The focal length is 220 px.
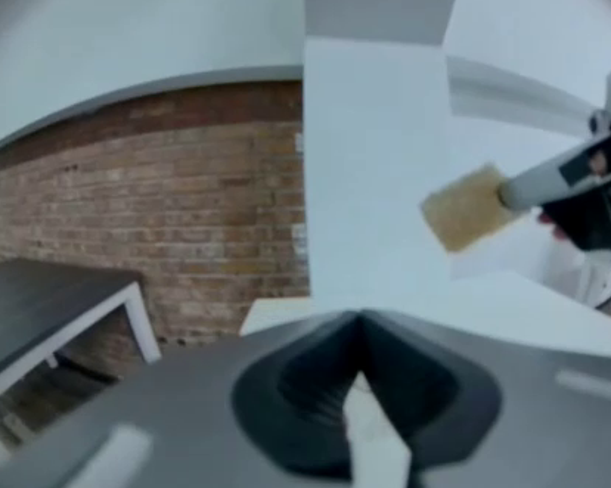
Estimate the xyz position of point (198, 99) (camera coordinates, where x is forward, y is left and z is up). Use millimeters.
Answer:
(660, 399, 479)

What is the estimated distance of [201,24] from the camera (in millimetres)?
472

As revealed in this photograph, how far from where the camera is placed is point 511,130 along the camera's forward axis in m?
0.589

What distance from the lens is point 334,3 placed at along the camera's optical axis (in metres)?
0.343

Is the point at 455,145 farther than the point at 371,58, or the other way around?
the point at 455,145

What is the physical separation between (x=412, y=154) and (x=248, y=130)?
53.0 centimetres

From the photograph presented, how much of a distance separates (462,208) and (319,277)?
46.9 centimetres

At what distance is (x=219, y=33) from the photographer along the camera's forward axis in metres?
0.480

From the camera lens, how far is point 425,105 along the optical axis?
45.2cm

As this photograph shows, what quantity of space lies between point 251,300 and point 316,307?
370 millimetres

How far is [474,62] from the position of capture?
0.417 metres

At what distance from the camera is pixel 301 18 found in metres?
0.453

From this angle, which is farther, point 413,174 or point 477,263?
point 477,263

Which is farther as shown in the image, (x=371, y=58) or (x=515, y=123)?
(x=515, y=123)

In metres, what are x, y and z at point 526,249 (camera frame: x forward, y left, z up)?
(0.729, -1.006, -0.080)

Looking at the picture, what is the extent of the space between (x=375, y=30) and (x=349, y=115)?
260 millimetres

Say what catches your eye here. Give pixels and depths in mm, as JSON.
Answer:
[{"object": "scrubber", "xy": [462, 211], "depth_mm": 153}]

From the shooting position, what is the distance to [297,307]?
22.16 inches
